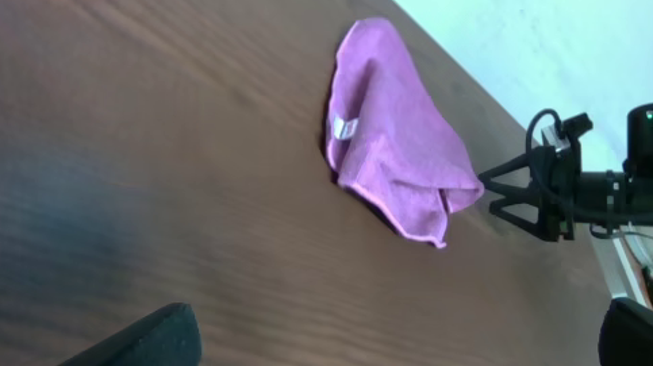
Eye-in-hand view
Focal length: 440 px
Operator: How much approach distance remains between the fingertips and the magenta-pink cloth @ (398, 158) (m)? Use a full sentence.
Robot: Depth-wise, along the approach, the magenta-pink cloth @ (398, 158) lies in front of the fingers by 0.281 metres.
Operator: How much approach distance remains between the fingertips and the white tag (m)? Use a full sentence.
Robot: Depth-wise, along the approach, the white tag lies in front of the fingers by 0.298 metres.
Operator: Is the pointing axis of your fingers within 0.05 metres of the magenta-pink cloth @ (398, 158)? Answer yes or no.
Robot: no
Operator: lateral offset of the white tag from the end effector's fingertips. Report lengths in m. Use a full sentence.
Robot: Centering the tool tip on the white tag calls for a sideways translation of 0.043 metres to the left.
